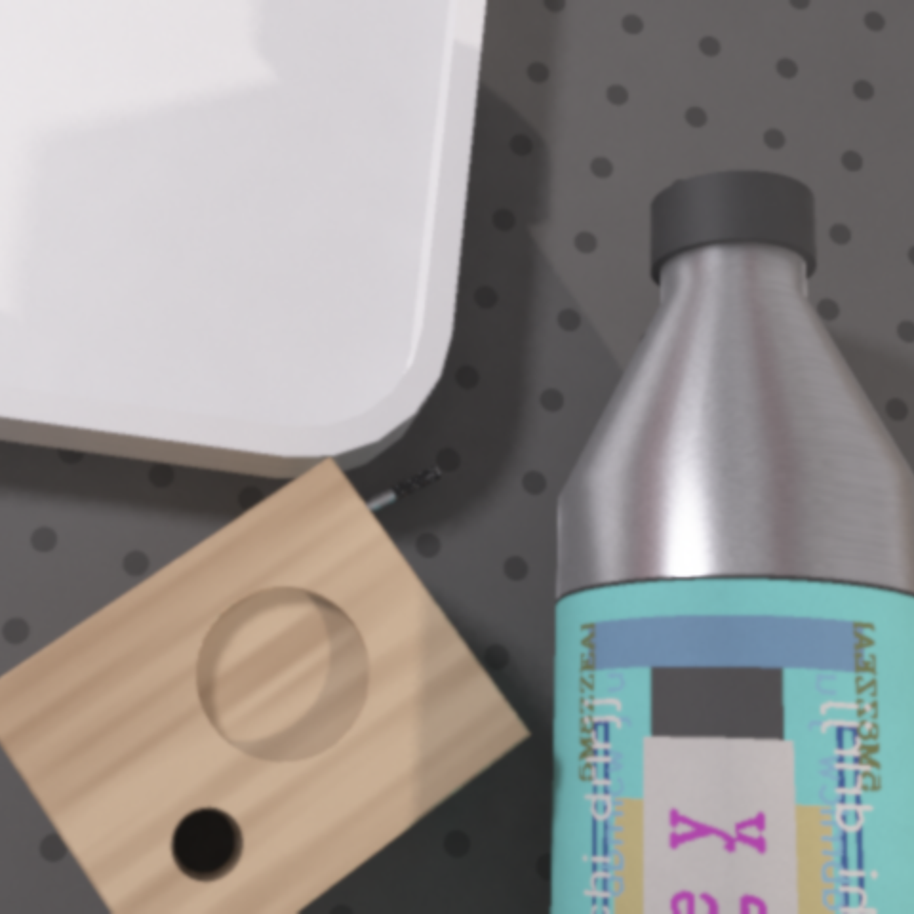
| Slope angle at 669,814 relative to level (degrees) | 39 |
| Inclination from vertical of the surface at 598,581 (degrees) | 23 |
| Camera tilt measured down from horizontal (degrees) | 72 |
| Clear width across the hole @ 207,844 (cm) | 1 |
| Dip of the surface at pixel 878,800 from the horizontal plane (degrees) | 19 |
